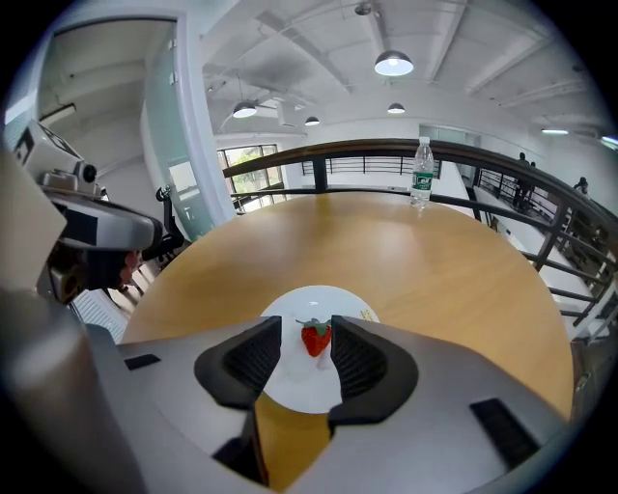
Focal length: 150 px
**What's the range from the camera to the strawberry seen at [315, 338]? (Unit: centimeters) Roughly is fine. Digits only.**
15

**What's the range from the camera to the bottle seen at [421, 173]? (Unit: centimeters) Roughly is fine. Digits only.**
37

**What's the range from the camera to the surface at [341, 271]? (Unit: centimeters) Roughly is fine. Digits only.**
25

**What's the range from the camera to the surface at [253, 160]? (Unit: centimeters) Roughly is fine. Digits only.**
88

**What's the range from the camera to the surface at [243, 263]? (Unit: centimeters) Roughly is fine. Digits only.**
31

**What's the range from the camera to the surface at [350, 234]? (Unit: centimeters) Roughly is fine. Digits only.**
35

